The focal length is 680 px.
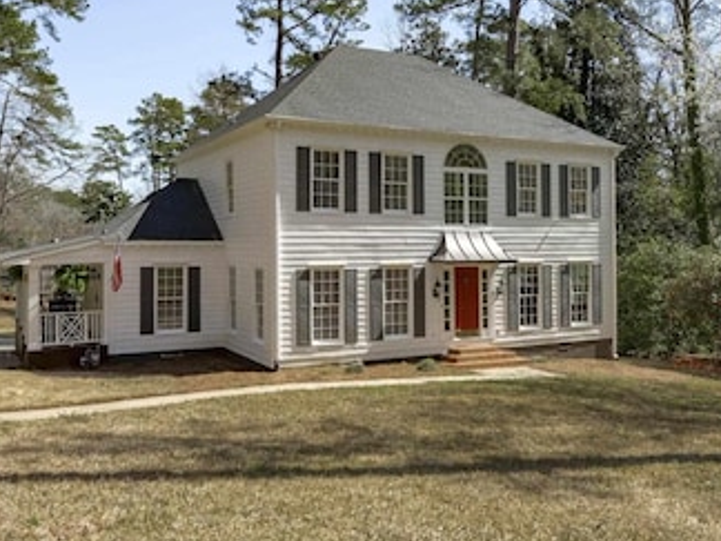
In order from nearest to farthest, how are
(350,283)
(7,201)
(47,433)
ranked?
(47,433), (350,283), (7,201)

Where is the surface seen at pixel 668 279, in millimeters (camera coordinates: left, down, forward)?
(-8979, 241, 19514)

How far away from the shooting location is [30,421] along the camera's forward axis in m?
9.92

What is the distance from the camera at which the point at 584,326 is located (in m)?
18.4

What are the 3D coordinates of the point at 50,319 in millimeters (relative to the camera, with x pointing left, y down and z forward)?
(7104, 1092, 16110)

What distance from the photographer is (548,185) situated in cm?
1781

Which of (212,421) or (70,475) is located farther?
(212,421)

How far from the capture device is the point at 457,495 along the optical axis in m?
6.72

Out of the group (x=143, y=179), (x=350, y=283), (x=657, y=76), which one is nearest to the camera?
(x=350, y=283)

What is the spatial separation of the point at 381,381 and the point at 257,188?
526 centimetres

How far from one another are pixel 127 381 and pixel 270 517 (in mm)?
8702

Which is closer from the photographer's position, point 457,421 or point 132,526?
point 132,526

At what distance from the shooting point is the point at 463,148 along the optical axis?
54.8 feet

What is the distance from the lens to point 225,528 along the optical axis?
19.0ft

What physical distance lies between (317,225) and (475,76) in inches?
520

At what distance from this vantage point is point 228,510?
6218 millimetres

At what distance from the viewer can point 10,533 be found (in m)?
5.60

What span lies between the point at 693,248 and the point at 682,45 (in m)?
7.52

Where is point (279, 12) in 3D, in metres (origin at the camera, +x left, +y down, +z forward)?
(3.65, -11.74, 30.54)

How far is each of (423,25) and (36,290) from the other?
18.6m

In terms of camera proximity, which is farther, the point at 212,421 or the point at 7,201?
the point at 7,201

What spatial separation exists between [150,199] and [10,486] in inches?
490

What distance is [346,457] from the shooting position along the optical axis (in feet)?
26.9
